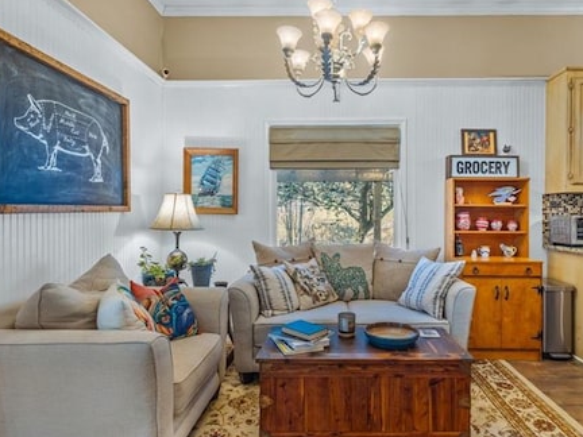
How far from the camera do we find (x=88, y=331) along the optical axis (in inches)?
77.5

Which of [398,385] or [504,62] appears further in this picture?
[504,62]

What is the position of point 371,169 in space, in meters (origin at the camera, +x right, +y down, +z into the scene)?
(0.81, -0.49, 4.22)

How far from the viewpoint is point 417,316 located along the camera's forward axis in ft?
10.1

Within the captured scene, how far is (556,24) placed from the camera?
3.94m

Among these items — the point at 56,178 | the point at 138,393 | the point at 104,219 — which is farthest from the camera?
the point at 104,219

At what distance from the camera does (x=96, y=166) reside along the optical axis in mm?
3098

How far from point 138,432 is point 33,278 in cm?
116

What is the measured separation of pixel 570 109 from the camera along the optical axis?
3.57 metres

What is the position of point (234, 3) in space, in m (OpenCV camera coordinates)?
(-0.53, -2.04, 4.15)

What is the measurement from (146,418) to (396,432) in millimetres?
1199

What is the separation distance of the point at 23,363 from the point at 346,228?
3.06 metres

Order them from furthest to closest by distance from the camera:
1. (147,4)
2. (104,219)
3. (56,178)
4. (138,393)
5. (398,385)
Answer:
(147,4), (104,219), (56,178), (398,385), (138,393)

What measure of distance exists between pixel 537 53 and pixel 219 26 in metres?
3.10

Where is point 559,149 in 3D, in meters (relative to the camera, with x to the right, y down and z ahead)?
(2.44, -0.63, 3.71)

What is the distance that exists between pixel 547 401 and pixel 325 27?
2.73 meters

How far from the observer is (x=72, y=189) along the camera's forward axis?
281cm

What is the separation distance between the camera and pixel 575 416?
2.49 m

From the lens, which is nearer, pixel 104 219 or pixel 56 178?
pixel 56 178

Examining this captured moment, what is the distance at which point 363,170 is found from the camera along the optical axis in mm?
4290

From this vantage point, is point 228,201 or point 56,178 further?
point 228,201

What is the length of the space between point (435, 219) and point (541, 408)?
194cm

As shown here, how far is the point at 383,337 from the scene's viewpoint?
2.30m
